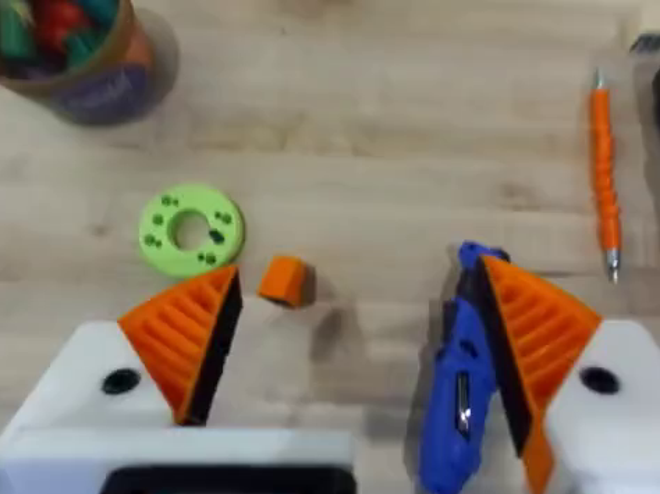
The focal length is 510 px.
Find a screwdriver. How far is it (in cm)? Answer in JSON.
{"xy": [600, 118], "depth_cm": 47.4}
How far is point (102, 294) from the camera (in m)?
0.454
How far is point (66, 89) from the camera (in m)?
0.406
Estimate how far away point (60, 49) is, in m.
0.441
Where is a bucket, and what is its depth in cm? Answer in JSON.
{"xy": [99, 92], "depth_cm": 43.2}
